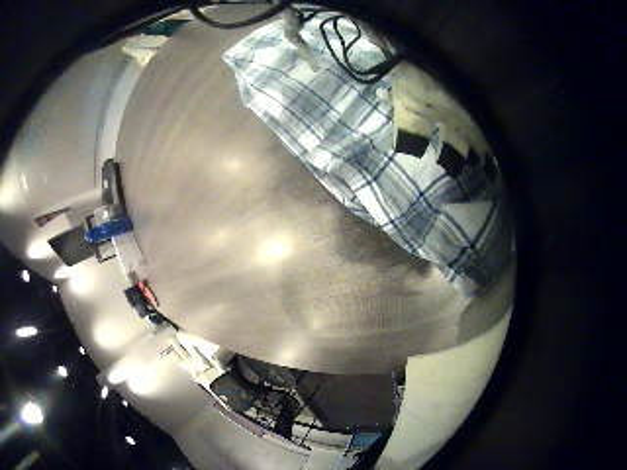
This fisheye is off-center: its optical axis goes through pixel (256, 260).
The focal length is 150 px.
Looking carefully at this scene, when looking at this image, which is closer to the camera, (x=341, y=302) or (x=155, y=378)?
(x=341, y=302)

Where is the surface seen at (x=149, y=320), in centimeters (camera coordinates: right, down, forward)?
(-302.5, 171.5, 346.6)

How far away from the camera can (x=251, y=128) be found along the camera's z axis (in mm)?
132

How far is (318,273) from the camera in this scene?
0.522ft

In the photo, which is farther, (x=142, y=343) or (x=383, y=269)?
(x=142, y=343)

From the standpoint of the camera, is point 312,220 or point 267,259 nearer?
point 312,220

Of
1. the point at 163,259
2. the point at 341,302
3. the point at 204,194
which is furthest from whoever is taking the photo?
the point at 163,259

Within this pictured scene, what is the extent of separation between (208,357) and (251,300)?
1.977 meters

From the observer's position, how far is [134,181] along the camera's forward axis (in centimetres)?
38.6

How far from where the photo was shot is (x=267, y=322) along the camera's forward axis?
0.797 feet

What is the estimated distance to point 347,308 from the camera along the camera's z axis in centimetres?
15.2

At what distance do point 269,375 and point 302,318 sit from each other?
4.019 feet

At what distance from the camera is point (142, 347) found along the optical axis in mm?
3090

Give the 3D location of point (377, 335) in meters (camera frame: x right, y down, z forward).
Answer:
(0.155, 0.096, 0.138)

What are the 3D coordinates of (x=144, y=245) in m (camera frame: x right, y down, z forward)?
(-0.464, -0.063, 0.520)

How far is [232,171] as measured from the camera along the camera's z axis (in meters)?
0.171

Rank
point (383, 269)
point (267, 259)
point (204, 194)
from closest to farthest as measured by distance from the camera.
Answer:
point (383, 269) < point (267, 259) < point (204, 194)

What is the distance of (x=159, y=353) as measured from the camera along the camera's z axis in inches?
127.50

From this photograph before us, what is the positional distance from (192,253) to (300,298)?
232 mm

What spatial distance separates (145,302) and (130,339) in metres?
1.373

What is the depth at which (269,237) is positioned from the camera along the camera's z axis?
0.586 ft

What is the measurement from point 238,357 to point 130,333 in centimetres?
417.6

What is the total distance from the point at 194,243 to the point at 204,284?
96 mm
